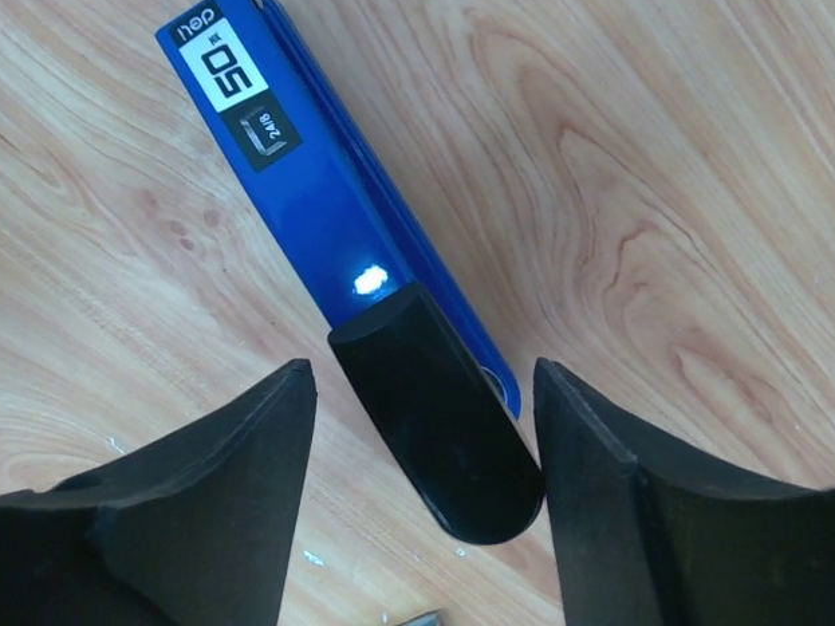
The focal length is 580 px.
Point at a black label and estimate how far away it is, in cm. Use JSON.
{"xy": [263, 130], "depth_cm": 12.8}
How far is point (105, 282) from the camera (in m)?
0.18
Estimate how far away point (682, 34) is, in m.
0.17
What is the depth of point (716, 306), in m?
0.19
